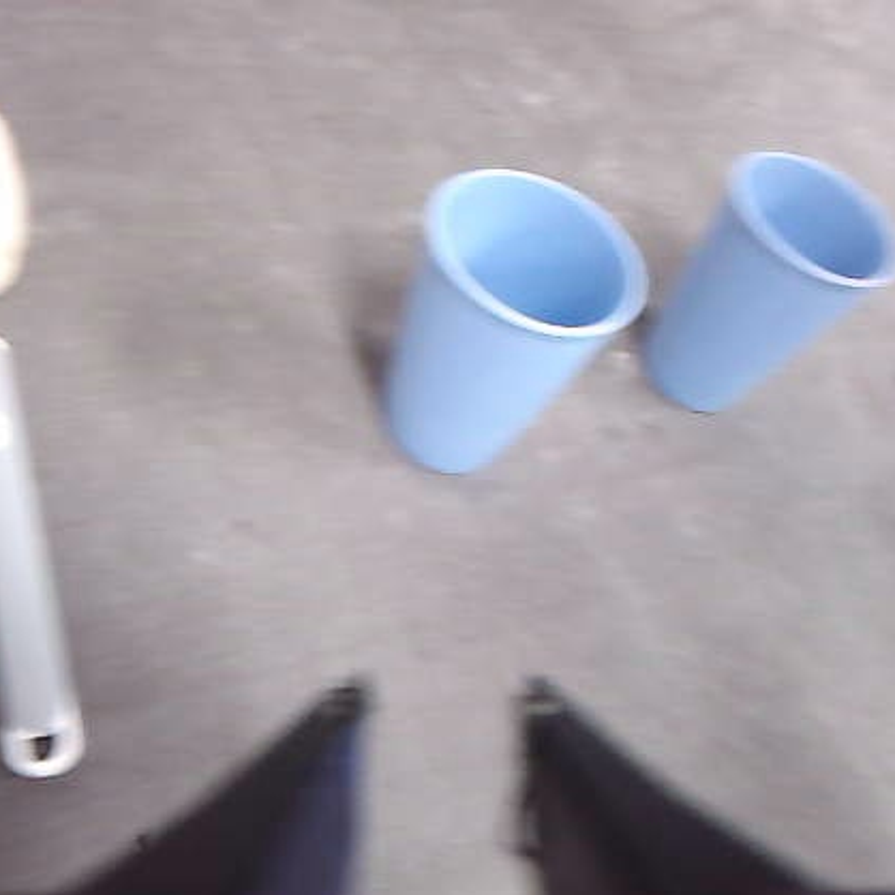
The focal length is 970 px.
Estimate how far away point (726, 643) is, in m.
0.422
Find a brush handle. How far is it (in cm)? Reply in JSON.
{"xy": [31, 675], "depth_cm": 30.7}
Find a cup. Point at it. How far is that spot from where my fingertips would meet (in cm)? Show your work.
Where the fingertips would meet: pixel (448, 748), depth ≈ 12.3 cm
Cup: pixel (532, 277), depth ≈ 40.4 cm
Forward = object depth - fingertip depth = 40.4 - 12.3 = 28.1 cm
Right of the fingertips ≈ 3.7 cm
Down from the fingertips ≈ -12.9 cm
Total distance = √(forward² + right² + down²) = √(28.1² + 3.7² + (-12.9)²) = 31.1 cm
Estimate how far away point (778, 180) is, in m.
0.448
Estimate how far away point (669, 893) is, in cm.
7.8
